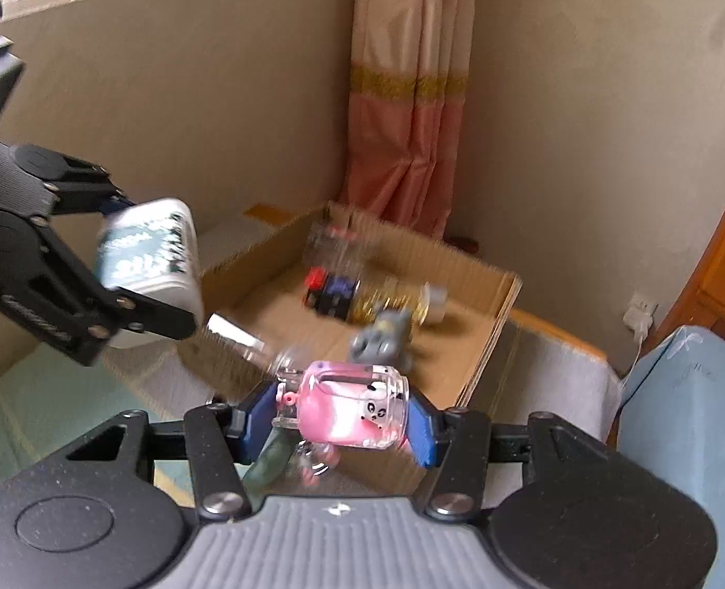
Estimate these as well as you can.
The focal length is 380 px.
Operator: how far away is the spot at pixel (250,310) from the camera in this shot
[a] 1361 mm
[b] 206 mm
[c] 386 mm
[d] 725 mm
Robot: c
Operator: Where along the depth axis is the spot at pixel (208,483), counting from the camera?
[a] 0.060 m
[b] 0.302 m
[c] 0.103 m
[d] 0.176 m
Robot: a
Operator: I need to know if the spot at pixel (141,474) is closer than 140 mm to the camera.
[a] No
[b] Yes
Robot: b
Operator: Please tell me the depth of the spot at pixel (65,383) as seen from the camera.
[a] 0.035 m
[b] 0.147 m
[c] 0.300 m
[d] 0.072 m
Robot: c
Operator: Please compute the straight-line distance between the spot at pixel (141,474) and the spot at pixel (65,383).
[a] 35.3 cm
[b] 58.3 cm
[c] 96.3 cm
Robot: a
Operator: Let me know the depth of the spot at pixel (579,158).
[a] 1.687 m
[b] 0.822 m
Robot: b
